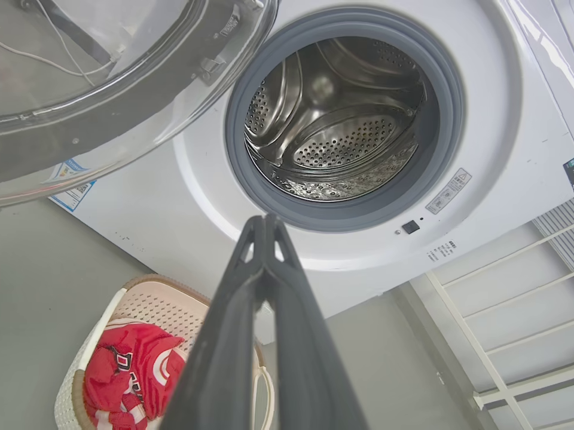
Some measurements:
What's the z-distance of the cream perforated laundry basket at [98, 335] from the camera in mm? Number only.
347
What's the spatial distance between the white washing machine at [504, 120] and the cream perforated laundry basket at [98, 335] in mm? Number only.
601
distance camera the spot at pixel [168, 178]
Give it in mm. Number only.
478
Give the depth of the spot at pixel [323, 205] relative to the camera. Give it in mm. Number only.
559
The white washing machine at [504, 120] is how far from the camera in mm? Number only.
406
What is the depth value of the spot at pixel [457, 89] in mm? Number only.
389
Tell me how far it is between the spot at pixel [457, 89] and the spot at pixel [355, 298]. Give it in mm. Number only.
414
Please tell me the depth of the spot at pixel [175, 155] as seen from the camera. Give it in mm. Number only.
451
